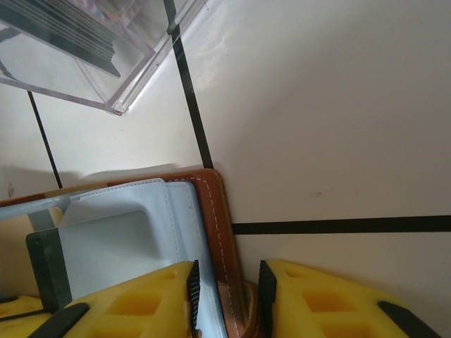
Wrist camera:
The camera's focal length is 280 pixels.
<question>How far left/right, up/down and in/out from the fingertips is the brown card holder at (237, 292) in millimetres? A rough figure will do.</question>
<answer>Right by 2 mm, down by 4 mm, back by 4 mm.</answer>
